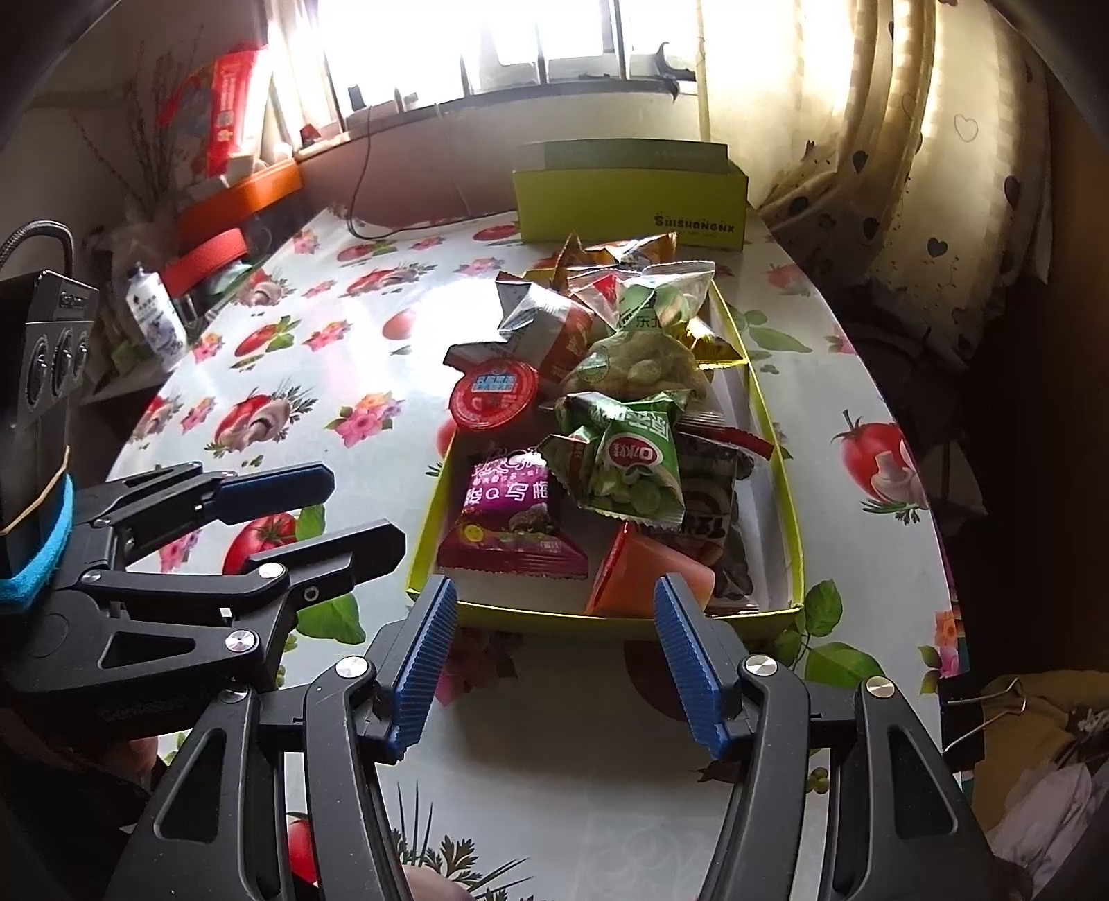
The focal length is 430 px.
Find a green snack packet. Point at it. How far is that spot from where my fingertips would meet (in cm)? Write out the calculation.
Where the fingertips would meet: pixel (556, 588), depth ≈ 12.9 cm
Green snack packet: pixel (614, 455), depth ≈ 14.8 cm
Forward = object depth - fingertip depth = 14.8 - 12.9 = 1.9 cm
Right of the fingertips ≈ 2.0 cm
Down from the fingertips ≈ -4.2 cm
Total distance = √(forward² + right² + down²) = √(1.9² + 2.0² + (-4.2)²) = 5.0 cm
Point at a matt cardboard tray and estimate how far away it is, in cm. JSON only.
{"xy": [768, 561], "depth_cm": 17.1}
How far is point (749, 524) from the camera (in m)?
0.19
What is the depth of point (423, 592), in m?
0.11
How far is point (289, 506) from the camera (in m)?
0.16
